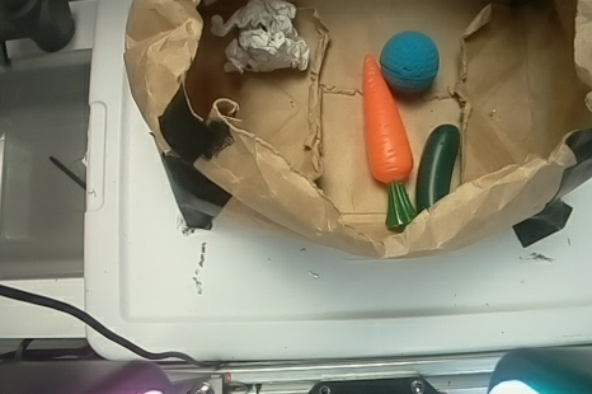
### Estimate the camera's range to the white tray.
Roughly 29.2 centimeters.

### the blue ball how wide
Roughly 3.9 centimeters.

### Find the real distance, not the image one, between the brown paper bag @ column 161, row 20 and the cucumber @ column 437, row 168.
Roughly 18.7 centimeters.

